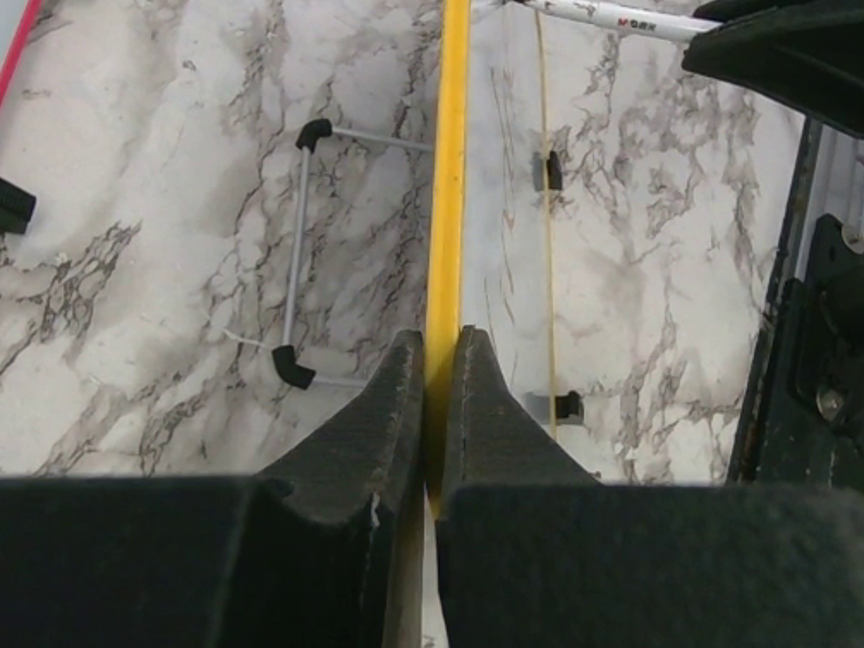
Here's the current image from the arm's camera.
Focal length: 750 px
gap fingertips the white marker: 19 centimetres
